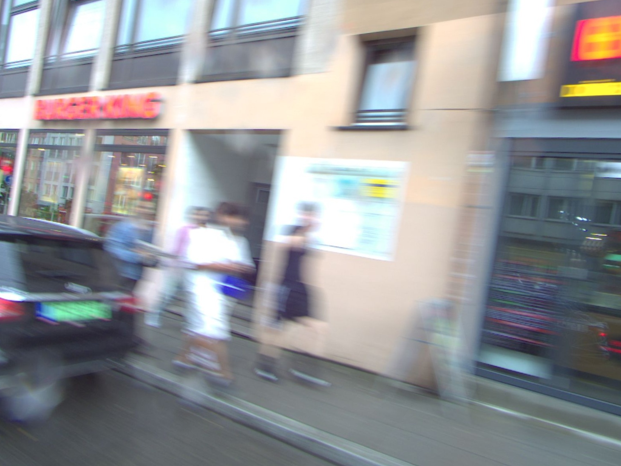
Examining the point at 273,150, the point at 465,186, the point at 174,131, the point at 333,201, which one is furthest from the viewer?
the point at 273,150

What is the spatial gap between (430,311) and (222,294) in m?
2.14

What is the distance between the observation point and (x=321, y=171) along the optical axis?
5633 mm

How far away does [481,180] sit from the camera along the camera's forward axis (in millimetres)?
4611

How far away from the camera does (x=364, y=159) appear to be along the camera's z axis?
5367 mm

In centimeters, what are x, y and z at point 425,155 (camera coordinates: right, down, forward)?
(134, -87, 504)

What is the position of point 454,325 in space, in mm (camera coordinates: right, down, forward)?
(1519, 948, 4535)

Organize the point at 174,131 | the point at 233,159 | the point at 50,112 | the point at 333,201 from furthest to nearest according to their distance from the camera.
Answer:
the point at 50,112 → the point at 233,159 → the point at 174,131 → the point at 333,201

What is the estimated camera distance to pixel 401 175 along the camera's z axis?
515 centimetres

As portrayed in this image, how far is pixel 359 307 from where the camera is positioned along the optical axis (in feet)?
17.1

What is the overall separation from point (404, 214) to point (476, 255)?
904mm

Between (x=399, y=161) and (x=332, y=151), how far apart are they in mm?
928

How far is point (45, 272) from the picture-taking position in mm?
2986

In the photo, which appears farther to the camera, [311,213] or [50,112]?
[50,112]

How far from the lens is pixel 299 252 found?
4.26m

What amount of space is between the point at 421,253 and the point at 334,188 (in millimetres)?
1367

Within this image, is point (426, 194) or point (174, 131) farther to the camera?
point (174, 131)

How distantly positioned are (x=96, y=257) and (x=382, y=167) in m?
3.45

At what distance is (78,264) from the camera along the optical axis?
13.0 ft

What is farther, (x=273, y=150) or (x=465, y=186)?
(x=273, y=150)

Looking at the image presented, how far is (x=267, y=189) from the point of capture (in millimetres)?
8538

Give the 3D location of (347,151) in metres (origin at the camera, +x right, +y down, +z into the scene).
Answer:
(0.47, -1.01, 5.48)

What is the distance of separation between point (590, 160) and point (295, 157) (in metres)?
3.33
